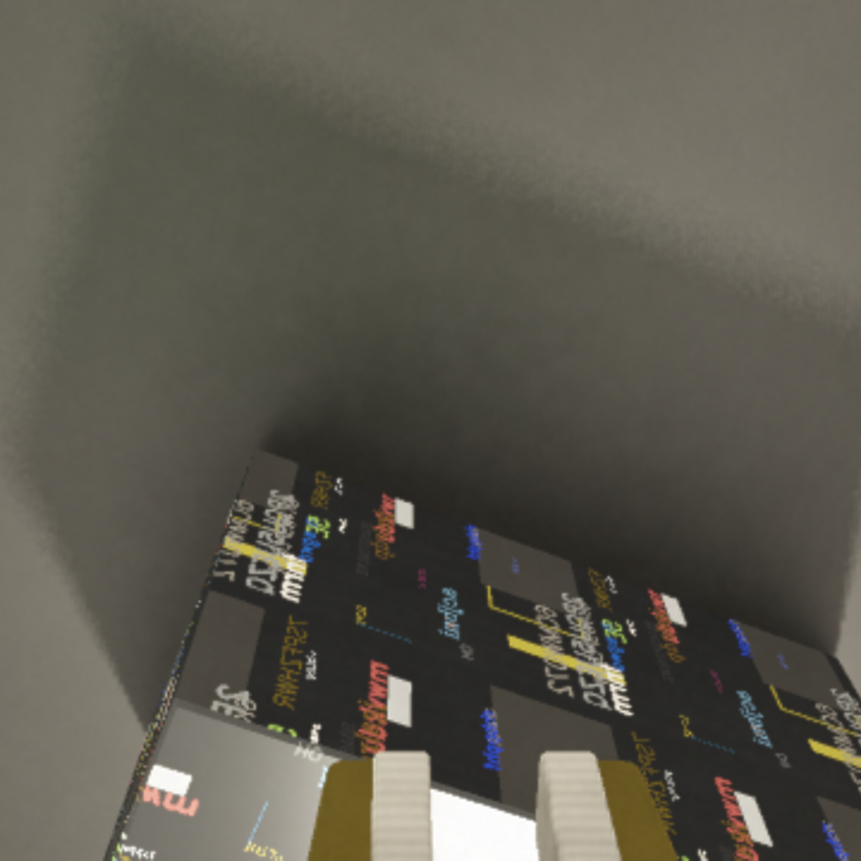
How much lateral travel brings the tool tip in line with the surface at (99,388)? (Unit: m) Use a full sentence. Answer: Taken left-right from the claw, the surface at (99,388) is located 0.070 metres left.
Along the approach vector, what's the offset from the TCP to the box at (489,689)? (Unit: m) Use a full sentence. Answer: Along the gripper's pointing direction, the box at (489,689) lies ahead of the fingertips by 0.060 metres.
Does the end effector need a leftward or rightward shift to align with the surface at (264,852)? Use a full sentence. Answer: Compared with the jaws, the surface at (264,852) is off to the left.
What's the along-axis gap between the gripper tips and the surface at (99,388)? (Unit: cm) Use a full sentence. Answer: Projected onto the approach axis, the distance from the fingertips to the surface at (99,388) comes to 11.9 centimetres.
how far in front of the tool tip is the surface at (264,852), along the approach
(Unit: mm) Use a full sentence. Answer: For the fingertips to be even with the surface at (264,852), the arm must advance 33 millimetres.
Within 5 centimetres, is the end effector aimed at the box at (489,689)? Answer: yes
